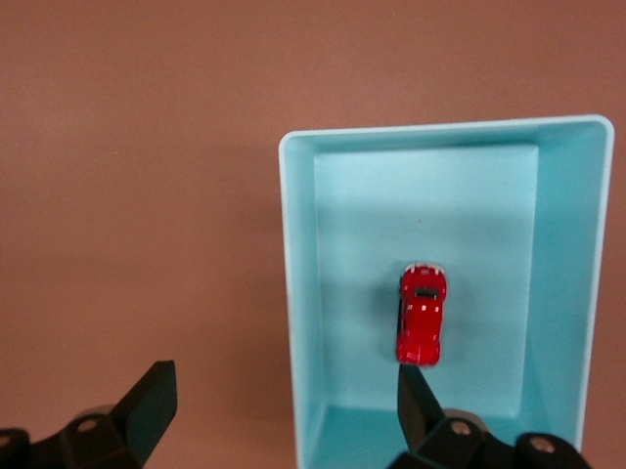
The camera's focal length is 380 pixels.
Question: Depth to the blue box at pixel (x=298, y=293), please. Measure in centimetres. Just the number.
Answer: 34.3

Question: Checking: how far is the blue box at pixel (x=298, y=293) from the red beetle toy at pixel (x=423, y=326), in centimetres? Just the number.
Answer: 12.8

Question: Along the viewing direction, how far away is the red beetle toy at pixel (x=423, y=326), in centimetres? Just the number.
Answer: 36.9

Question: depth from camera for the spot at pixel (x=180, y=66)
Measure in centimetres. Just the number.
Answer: 40.0

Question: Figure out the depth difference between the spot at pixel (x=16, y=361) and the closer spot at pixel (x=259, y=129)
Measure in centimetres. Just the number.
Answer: 10.6

